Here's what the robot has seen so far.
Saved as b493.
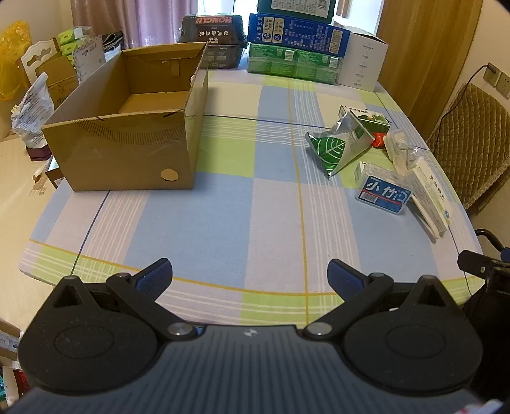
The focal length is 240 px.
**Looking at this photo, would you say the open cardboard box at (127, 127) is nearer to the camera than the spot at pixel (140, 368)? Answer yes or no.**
no

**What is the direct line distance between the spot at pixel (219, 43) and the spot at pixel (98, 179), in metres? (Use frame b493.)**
approx 0.499 metres

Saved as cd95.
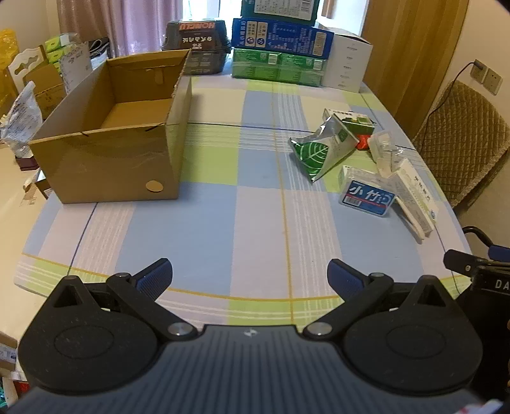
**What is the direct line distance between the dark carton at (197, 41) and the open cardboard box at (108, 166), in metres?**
Approximately 0.480 metres.

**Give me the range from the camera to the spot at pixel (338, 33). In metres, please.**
Roughly 0.516 metres from the viewpoint.

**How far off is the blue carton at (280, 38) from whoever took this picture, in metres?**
Looks like 0.529 metres.

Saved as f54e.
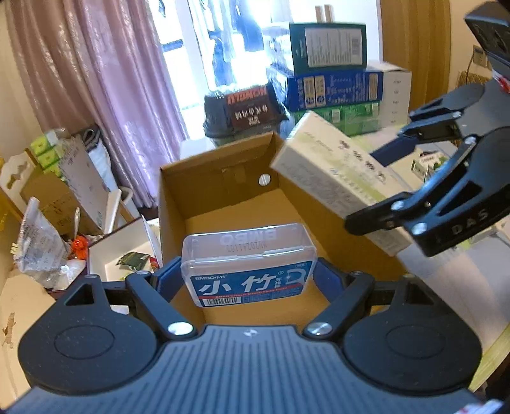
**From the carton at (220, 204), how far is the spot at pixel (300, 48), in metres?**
About 0.379 metres, straight-line.

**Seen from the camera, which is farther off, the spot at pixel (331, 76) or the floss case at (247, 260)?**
The spot at pixel (331, 76), it's more distant.

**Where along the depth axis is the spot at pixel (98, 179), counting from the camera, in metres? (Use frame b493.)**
About 0.294 metres.

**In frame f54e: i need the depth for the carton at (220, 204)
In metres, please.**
0.460 metres or so.

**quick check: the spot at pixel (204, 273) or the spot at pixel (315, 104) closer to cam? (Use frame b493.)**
the spot at pixel (204, 273)

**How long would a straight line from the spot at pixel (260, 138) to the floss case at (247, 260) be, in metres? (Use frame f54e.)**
Looks like 0.308 metres.

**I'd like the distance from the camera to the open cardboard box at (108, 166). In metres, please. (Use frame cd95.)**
That's 0.263 metres.

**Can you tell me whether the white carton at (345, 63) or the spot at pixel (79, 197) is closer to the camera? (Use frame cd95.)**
The spot at pixel (79, 197) is closer to the camera.

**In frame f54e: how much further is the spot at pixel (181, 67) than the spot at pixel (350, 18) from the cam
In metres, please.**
That's about 0.735 metres.

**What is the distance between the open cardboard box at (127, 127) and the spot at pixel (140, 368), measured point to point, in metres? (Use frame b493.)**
Best guess: 0.261 metres.

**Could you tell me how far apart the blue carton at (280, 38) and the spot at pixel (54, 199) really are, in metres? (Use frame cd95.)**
Best guess: 0.646 metres.

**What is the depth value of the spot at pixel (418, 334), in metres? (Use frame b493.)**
Roughly 0.047 metres from the viewpoint.

